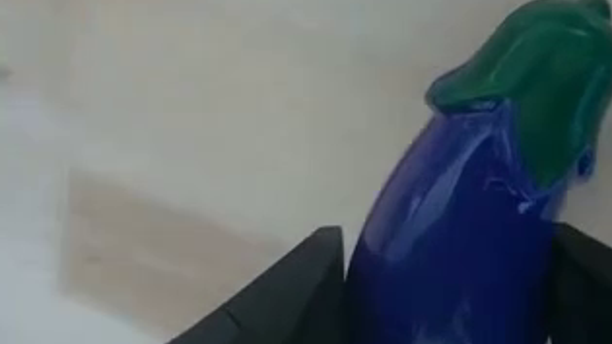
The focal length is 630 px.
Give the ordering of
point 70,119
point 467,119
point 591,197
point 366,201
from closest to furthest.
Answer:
point 467,119 < point 591,197 < point 366,201 < point 70,119

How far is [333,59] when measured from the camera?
136 mm

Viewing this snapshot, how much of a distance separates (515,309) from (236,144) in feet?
0.27

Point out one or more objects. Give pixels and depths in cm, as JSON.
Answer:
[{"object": "purple eggplant", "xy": [469, 243], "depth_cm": 8.8}, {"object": "green cap", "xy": [539, 78], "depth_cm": 8.3}]

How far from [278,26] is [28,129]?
78 mm

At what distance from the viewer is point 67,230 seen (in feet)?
0.59

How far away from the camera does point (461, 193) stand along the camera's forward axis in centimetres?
8.6

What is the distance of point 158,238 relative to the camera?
0.554 ft

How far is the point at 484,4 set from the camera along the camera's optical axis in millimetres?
121

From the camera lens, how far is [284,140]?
0.15m

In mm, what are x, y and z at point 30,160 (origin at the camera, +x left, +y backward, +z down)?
(73, -178, -3)

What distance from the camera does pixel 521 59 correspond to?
84 millimetres

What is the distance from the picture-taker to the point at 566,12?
0.276 feet

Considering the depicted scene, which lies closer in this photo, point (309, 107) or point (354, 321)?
point (354, 321)

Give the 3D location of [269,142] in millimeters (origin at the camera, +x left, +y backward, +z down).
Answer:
(8, -148, -7)

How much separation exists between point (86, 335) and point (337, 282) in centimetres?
12.0

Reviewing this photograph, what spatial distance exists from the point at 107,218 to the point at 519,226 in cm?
11.9

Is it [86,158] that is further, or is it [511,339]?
[86,158]
